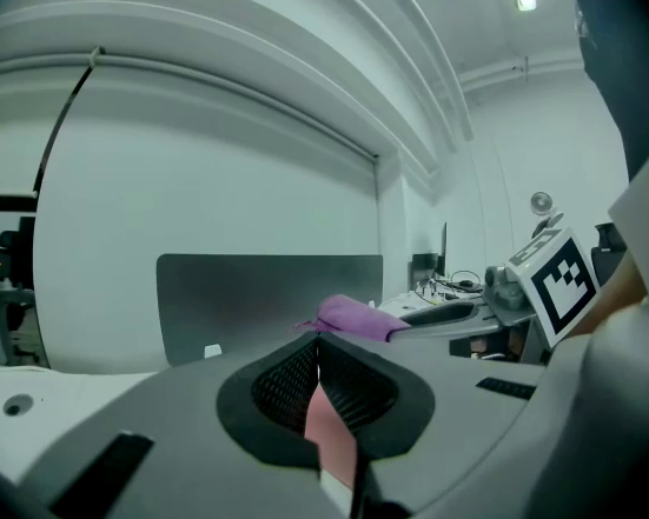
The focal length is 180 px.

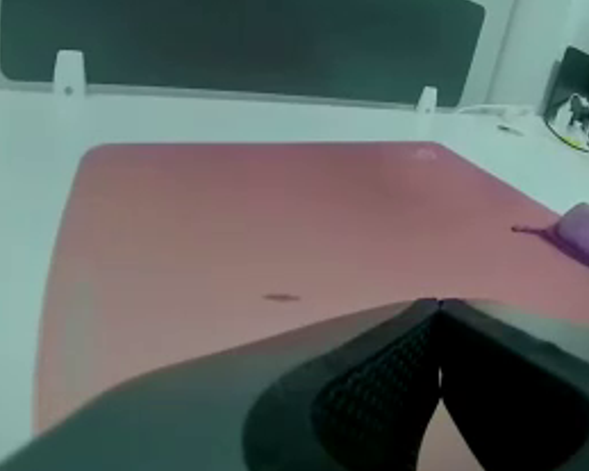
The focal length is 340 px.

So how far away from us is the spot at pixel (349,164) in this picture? It's roughly 37.0 centimeters from the lens.
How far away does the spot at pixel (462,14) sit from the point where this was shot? 51.1 centimeters.
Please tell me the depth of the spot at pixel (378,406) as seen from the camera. Around 8.7 centimeters.
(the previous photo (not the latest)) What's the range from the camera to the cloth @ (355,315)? 18.7 centimeters from the camera.
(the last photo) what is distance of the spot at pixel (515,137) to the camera 57.4 centimeters from the camera.
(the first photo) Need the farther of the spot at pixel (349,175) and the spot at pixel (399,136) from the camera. The spot at pixel (399,136) is farther.
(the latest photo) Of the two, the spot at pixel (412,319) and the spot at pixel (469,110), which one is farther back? Looks like the spot at pixel (469,110).
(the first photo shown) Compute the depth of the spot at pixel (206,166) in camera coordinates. About 51.2 centimeters.
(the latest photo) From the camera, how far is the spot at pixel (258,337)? Its depth is about 18.6 centimeters.
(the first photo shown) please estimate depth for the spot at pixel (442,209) Looks like 184.0 centimeters.
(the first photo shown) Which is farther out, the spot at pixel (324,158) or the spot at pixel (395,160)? the spot at pixel (395,160)
